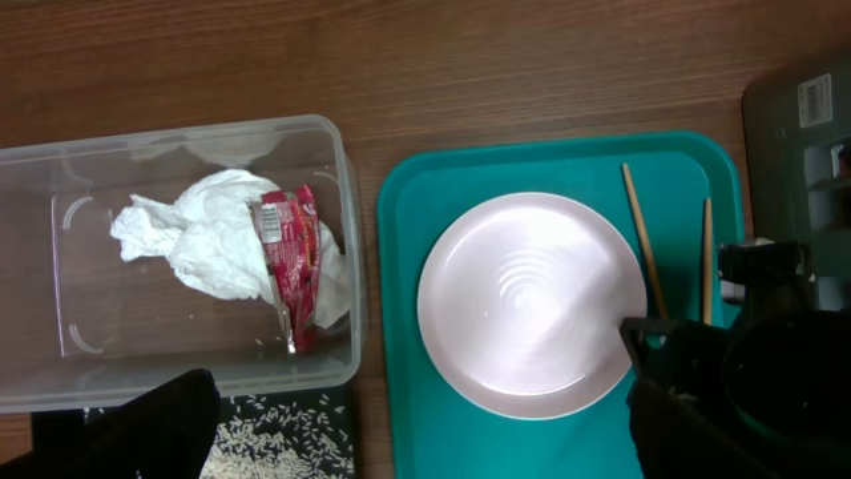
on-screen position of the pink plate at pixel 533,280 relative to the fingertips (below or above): above
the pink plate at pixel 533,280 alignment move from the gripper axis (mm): right: 93, then down: 123
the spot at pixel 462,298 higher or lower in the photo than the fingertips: higher
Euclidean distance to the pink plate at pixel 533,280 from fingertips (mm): 295
